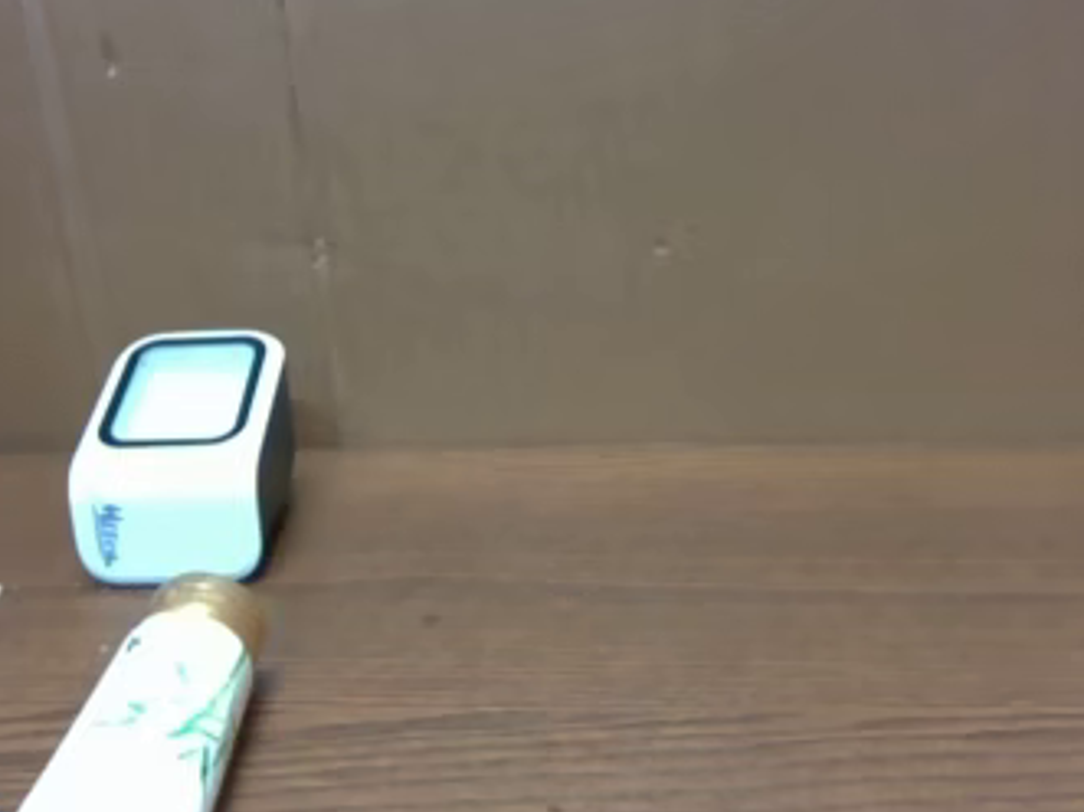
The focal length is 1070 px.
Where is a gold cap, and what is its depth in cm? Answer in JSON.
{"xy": [224, 600], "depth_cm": 42.2}
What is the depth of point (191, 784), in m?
0.341
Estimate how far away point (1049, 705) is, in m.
0.400
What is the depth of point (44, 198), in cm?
61.0
